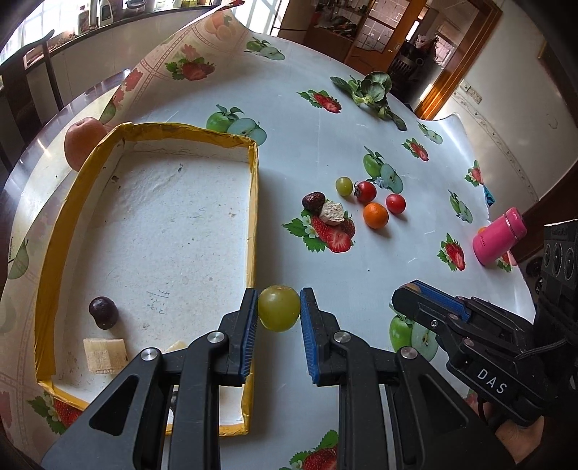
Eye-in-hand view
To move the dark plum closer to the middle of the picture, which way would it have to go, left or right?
Right
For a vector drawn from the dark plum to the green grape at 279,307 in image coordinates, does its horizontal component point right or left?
Right
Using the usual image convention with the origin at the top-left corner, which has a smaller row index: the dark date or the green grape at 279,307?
The dark date
